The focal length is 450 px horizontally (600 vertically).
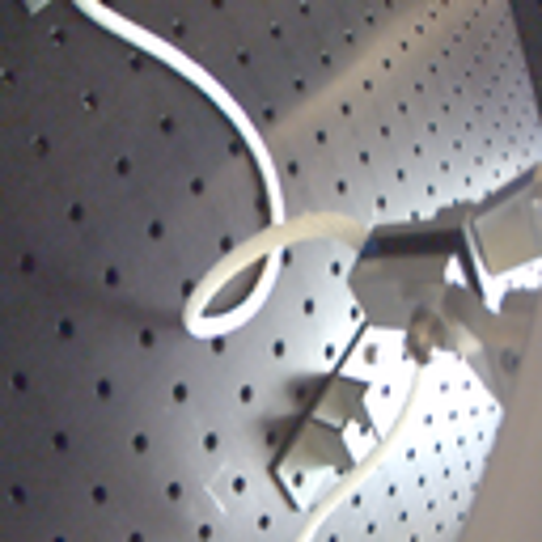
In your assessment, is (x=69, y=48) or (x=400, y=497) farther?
(x=400, y=497)

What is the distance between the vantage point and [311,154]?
9.18 inches

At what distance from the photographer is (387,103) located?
270mm

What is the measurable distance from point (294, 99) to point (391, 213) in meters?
0.089

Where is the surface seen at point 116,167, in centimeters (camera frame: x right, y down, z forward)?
(-6.6, -3.3, 17.5)

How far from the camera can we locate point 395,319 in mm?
128

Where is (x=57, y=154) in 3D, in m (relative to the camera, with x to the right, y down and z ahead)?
(-0.085, -0.035, 0.158)

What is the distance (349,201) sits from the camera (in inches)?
9.88

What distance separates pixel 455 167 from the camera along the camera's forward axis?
32.0 centimetres

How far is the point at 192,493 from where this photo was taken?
0.641 feet

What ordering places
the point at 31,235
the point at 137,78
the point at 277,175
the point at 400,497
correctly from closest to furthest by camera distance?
the point at 31,235
the point at 137,78
the point at 277,175
the point at 400,497

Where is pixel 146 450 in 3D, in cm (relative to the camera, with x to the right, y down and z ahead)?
(-5.6, 5.8, 18.2)

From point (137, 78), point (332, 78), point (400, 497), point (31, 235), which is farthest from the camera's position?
point (400, 497)

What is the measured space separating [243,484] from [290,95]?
15.1 cm

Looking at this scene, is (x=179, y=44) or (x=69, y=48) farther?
(x=179, y=44)

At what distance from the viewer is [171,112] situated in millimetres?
186

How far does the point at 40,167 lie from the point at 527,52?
3.787 ft

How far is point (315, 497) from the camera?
24.1 cm

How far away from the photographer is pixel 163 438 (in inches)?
7.35

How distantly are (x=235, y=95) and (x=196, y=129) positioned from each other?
0.025 m

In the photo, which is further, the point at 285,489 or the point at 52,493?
the point at 285,489

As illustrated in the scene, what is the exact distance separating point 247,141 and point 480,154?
23.5cm

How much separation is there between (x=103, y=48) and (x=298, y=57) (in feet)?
0.342
